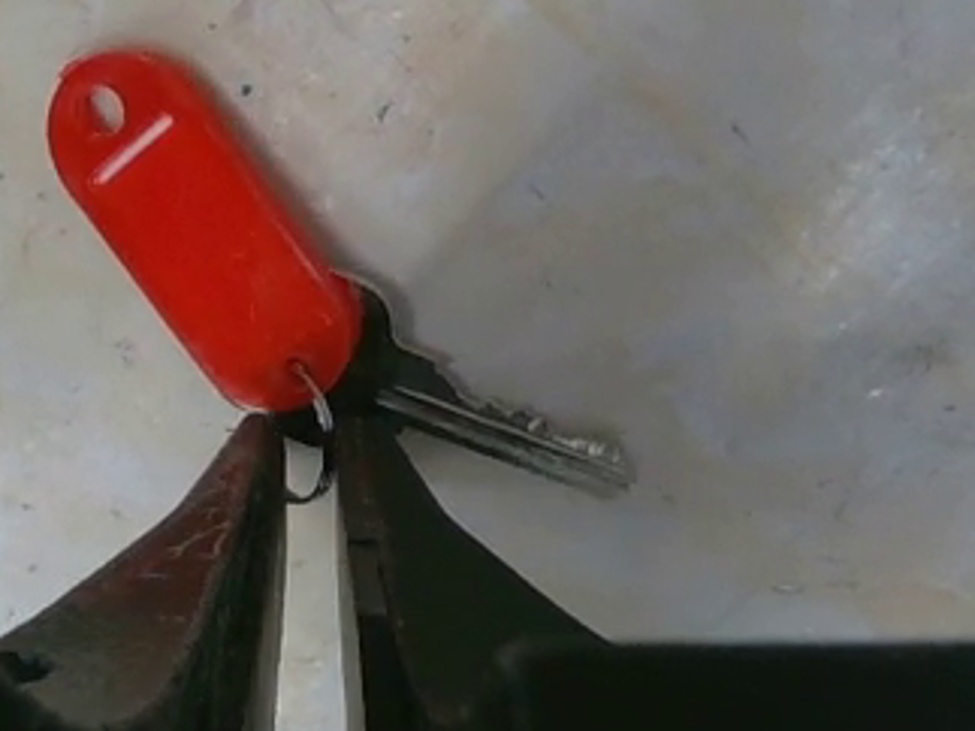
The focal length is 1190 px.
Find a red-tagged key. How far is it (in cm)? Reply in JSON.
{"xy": [149, 158], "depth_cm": 13.9}
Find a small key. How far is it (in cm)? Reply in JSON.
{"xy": [390, 379], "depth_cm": 14.5}
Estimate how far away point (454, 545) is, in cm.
9.8
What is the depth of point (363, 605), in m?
0.088
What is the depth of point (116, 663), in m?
0.073
